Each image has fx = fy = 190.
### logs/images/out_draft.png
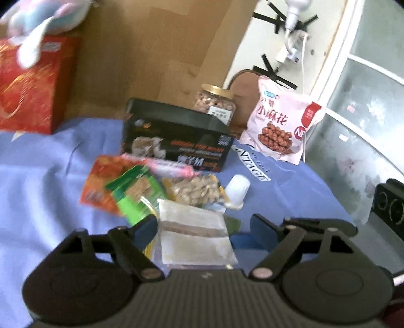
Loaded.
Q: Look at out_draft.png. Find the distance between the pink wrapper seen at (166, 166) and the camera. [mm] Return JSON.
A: {"result_mm": 291}
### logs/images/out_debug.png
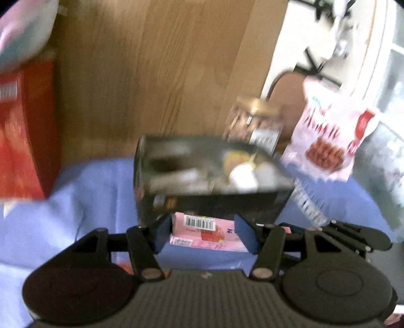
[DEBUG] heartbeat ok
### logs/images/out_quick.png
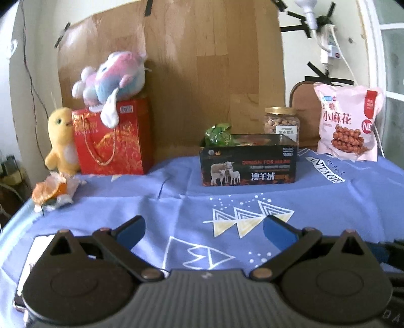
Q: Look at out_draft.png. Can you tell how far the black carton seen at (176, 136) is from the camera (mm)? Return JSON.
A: {"result_mm": 303}
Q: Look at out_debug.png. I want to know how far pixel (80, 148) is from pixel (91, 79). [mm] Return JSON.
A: {"result_mm": 134}
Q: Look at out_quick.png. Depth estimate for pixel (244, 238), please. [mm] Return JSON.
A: {"result_mm": 247}
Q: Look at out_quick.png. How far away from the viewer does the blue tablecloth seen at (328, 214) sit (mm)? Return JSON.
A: {"result_mm": 261}
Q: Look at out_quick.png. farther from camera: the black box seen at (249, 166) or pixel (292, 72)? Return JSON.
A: {"result": "pixel (292, 72)"}
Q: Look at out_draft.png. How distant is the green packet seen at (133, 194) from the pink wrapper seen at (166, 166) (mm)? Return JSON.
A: {"result_mm": 108}
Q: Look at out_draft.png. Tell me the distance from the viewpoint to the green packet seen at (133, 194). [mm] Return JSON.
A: {"result_mm": 189}
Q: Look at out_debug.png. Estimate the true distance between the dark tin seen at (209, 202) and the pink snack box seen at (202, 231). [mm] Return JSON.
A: {"result_mm": 63}
